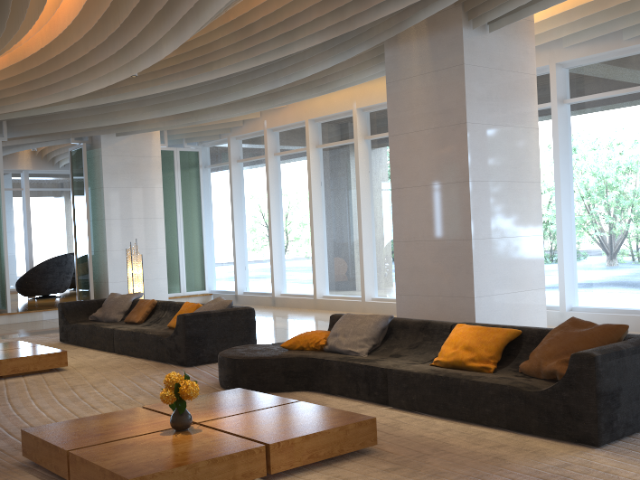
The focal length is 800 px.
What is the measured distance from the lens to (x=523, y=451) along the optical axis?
4.73 meters

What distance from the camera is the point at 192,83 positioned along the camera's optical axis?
438 inches

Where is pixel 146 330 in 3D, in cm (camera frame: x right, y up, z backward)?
(-206, -108, -979)

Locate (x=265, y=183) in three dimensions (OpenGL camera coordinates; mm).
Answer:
(-1098, 1153, -16407)

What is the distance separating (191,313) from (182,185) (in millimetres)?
9196

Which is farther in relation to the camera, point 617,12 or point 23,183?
point 23,183

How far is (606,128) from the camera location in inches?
397

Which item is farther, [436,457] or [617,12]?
[617,12]

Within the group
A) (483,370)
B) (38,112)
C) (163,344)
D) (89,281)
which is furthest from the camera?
(89,281)

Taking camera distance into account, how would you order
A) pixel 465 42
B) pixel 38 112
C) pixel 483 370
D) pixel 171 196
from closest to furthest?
pixel 483 370, pixel 465 42, pixel 38 112, pixel 171 196

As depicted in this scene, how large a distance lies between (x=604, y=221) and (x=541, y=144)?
1.46 m

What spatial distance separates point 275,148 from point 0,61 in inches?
221

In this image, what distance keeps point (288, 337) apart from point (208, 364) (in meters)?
2.23

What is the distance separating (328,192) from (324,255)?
1.16 m

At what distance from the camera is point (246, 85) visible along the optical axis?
39.5 feet

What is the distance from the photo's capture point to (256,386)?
7.03 m

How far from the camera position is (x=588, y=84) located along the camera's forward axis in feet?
33.7

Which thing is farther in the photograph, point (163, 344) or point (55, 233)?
point (55, 233)

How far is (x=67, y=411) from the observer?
679cm

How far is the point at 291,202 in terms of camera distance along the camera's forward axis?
15700 mm

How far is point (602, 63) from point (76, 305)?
792 centimetres

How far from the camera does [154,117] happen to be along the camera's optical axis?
1400cm

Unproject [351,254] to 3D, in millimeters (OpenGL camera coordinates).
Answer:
(561, -259, -14315)
